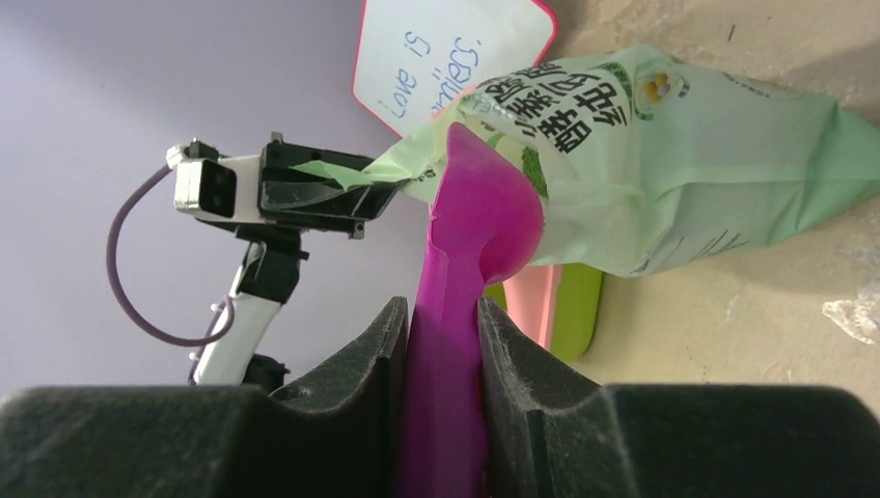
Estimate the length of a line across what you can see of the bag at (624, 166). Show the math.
True size ≈ 13.6 cm
Edge pixels: (604, 55), (644, 274)
Size in pixels = sqrt((644 - 604)^2 + (274 - 55)^2) = 223 px
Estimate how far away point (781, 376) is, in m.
0.312
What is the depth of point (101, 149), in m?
0.824
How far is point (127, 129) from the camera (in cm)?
83.1
